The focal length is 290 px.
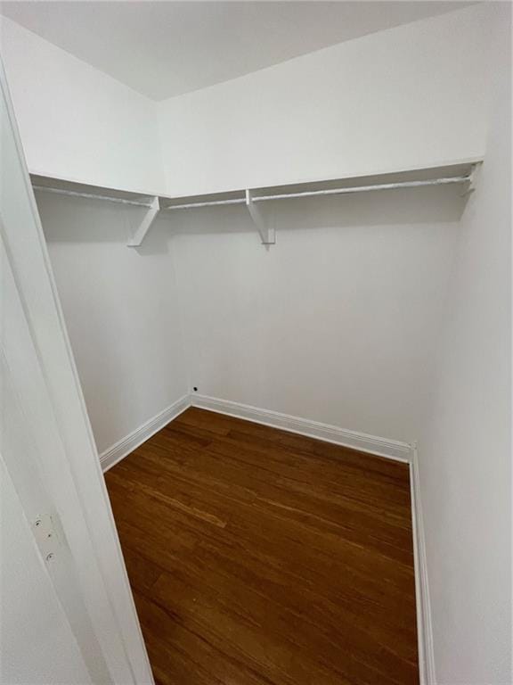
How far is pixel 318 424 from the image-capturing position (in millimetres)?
2342

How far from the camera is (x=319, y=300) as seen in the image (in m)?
2.04

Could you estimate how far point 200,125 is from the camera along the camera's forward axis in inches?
77.5

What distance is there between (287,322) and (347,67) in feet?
4.84

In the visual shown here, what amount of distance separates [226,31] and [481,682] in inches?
97.0

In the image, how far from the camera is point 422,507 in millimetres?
1545

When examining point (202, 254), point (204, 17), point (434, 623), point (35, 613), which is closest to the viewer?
point (35, 613)

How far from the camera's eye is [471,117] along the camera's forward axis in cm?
137

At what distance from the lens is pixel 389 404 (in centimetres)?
204

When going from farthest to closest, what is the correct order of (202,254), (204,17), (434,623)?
(202,254), (204,17), (434,623)

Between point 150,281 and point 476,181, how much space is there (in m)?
2.10

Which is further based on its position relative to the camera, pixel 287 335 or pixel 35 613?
pixel 287 335

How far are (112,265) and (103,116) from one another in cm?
87

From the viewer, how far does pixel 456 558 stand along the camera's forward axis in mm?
932

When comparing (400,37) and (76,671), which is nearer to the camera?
(76,671)

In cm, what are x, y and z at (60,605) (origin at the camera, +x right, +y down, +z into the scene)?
(-42, 56, 62)

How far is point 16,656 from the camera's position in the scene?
53 cm

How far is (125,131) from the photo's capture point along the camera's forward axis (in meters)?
1.88

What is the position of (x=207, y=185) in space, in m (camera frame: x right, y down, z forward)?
(-0.35, -1.11, 2.06)

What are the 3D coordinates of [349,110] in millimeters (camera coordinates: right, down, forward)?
(504, -1256, 1578)

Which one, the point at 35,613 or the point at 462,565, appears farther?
the point at 462,565

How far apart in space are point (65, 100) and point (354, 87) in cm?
155

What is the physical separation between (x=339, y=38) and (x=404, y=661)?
2.79m
